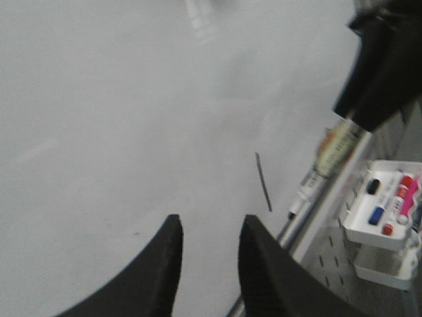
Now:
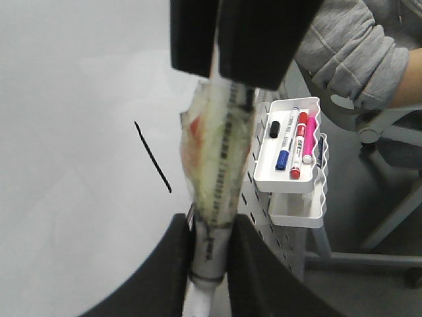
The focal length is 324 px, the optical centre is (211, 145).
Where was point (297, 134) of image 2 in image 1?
[396, 195]
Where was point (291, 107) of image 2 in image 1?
[396, 169]
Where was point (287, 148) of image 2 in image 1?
[383, 206]
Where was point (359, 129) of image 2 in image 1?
out of view
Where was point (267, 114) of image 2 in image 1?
[368, 171]
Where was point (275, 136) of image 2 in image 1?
[373, 192]
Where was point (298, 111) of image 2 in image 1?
[402, 174]
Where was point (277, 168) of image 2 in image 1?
[369, 222]
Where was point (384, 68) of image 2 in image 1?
out of view
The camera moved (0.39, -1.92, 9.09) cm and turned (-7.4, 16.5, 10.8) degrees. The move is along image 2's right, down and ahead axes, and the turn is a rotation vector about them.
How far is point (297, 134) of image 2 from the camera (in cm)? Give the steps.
Match in image 1: (396, 195)
Lens distortion: small
With the camera's turn undone = (396, 195) rotated by (7.4, -16.5, -10.8) degrees = (288, 126)
Disparity in x = 288 - 297 = -9 px, too small to triangulate
Depth by eye ≈ 53.5 cm
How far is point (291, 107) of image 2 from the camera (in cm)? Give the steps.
Match in image 1: (396, 169)
Lens distortion: small
With the camera's turn undone = (396, 169) rotated by (7.4, -16.5, -10.8) degrees = (285, 103)
Disparity in x = 285 - 291 = -6 px, too small to triangulate
Depth by eye ≈ 59.5 cm
